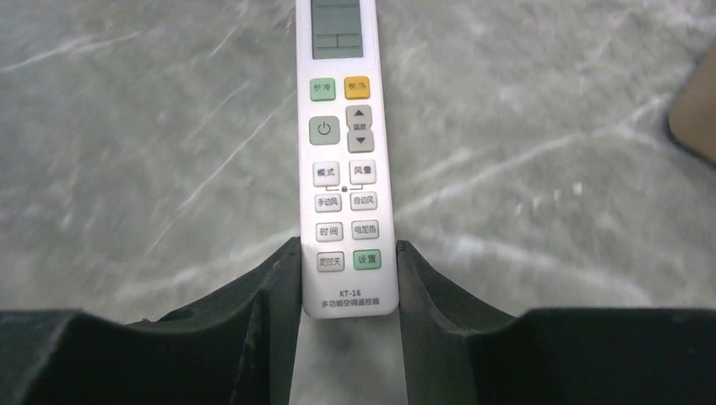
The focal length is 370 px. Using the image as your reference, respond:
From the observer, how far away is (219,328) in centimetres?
6.1

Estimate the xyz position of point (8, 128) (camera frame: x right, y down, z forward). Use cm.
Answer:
(-18.4, -3.7, 18.7)

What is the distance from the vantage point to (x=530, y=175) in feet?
0.56

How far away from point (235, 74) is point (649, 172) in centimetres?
20.6

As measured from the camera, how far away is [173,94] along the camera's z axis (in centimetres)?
18.5

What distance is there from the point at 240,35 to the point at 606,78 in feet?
0.60

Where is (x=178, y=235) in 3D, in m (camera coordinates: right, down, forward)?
(-0.090, 0.017, 0.176)

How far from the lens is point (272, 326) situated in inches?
3.43

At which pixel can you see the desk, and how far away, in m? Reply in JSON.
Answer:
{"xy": [127, 126], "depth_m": 0.184}

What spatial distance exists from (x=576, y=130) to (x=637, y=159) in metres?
0.03

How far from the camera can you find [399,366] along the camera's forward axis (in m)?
0.16

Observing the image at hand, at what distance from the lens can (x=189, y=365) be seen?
0.05 m

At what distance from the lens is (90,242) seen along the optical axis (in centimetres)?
17.8

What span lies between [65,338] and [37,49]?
0.771 ft

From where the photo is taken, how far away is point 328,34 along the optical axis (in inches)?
6.22
